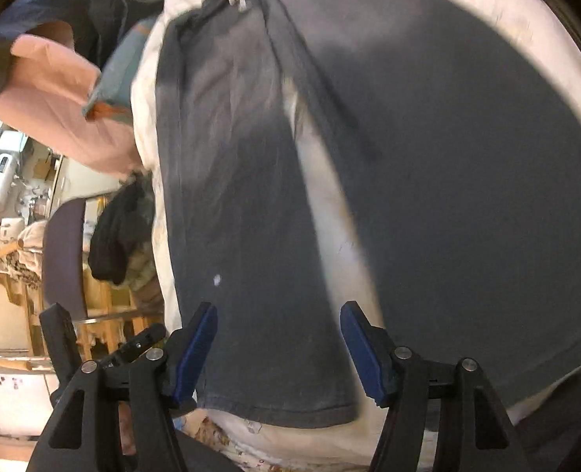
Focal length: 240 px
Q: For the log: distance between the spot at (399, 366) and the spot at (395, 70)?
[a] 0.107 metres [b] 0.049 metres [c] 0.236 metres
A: c
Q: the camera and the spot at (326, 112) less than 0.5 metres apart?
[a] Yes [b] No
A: a
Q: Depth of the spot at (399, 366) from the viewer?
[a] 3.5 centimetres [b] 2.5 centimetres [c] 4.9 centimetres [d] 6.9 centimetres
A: d
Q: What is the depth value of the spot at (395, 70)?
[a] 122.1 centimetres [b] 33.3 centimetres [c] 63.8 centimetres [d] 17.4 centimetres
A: d
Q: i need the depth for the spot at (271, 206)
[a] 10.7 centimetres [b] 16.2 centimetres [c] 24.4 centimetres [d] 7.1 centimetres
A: c
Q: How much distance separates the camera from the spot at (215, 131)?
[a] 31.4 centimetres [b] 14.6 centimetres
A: a
